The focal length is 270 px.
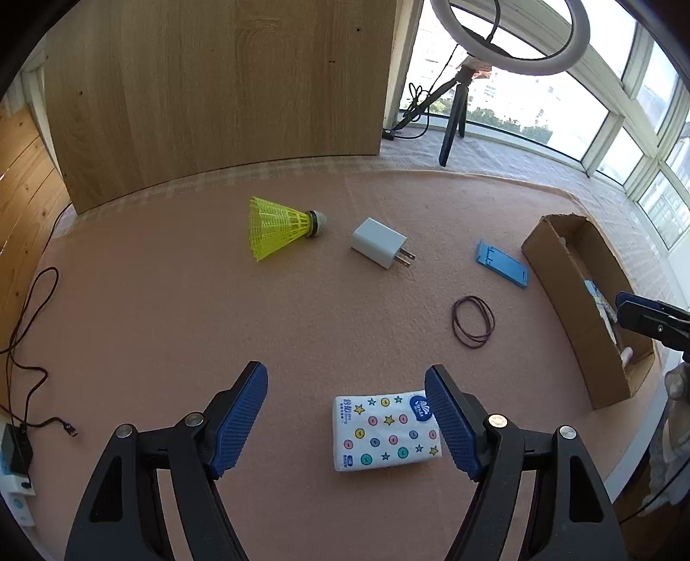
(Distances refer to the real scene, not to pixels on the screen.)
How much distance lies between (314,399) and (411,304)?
12.5 centimetres

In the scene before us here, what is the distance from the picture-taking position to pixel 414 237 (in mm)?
295

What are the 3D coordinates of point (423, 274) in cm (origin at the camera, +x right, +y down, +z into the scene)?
(8.0, -2.0, 26.9)

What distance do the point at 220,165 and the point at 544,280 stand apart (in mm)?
483

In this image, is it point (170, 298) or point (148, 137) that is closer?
point (170, 298)

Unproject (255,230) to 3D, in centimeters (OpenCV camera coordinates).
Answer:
(-8.4, -5.8, 23.2)

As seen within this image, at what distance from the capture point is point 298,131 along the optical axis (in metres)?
0.328

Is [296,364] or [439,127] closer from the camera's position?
[296,364]

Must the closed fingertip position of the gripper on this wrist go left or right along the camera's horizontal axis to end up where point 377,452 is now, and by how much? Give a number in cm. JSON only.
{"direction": "right", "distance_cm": 2.1}

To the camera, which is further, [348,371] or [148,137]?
[148,137]

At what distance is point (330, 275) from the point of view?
0.256 m

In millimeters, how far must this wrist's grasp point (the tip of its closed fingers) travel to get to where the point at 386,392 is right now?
92

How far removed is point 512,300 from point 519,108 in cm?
62.1

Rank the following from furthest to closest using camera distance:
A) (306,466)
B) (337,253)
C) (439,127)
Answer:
1. (439,127)
2. (337,253)
3. (306,466)

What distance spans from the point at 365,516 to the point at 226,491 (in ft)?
0.351

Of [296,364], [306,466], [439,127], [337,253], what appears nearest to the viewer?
[306,466]

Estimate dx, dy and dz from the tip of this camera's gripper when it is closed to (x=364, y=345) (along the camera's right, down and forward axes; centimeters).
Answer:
(1.6, 0.9, 9.2)

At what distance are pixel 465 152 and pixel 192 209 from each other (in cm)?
50.8

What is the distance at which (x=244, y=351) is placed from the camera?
20.8 cm

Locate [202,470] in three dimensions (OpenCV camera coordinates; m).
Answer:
(-0.037, 0.046, 0.050)

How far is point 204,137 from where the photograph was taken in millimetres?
290

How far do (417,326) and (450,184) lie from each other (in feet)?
0.840

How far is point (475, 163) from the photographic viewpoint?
0.432m

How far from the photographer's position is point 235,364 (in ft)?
0.660

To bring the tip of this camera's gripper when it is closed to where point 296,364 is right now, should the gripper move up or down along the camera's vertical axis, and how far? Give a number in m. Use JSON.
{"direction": "down", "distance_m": 0.022}

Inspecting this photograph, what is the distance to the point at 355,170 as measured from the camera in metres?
0.353

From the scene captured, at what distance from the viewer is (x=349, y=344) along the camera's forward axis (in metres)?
0.222
